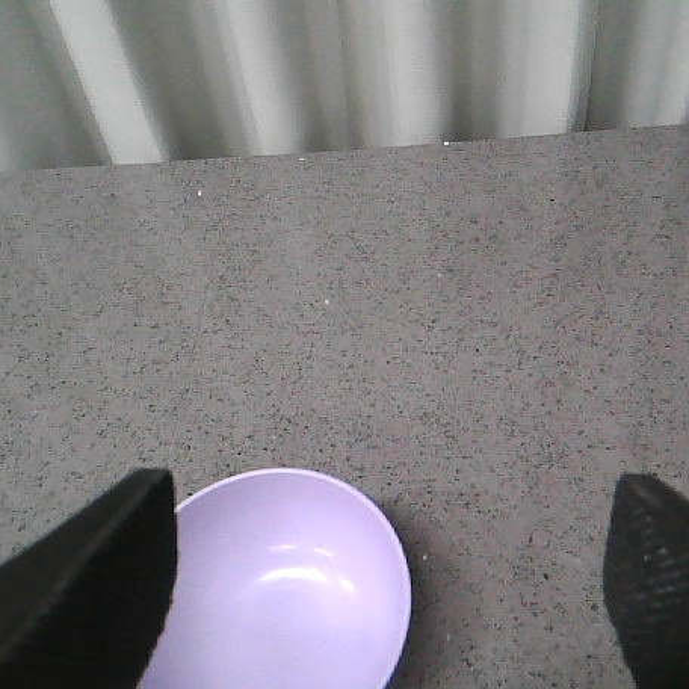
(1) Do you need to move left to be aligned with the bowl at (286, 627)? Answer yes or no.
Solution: Yes.
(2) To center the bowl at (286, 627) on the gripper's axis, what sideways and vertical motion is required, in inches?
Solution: Move the gripper 2.1 inches to the left and 7.8 inches down.
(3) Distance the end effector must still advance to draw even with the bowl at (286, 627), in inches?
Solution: 7.7 inches ahead.
